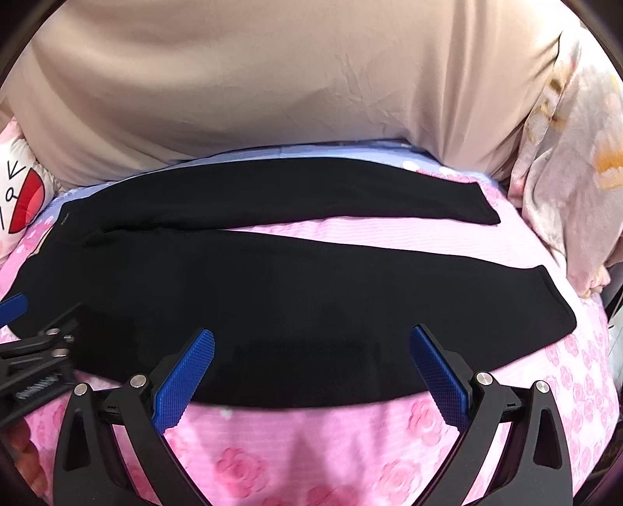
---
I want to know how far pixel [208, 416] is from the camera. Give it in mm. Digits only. 140
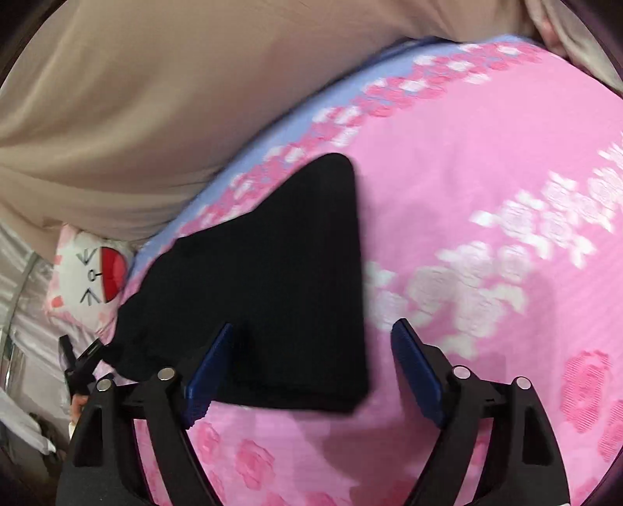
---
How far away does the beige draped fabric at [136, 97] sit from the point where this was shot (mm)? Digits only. 251
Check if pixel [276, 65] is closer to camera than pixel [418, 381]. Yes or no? No
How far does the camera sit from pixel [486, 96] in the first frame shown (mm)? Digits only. 286
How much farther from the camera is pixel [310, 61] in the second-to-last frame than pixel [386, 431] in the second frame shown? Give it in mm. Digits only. 192
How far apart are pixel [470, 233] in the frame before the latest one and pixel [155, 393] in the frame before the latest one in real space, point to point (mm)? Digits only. 411
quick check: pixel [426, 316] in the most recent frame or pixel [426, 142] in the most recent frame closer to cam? pixel [426, 316] in the most recent frame
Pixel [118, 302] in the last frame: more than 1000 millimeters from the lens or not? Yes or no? No
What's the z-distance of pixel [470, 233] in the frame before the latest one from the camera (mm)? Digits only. 322
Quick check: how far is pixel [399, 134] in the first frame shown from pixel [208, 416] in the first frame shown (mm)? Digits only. 533
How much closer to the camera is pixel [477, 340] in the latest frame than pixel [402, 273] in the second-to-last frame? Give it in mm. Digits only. 174
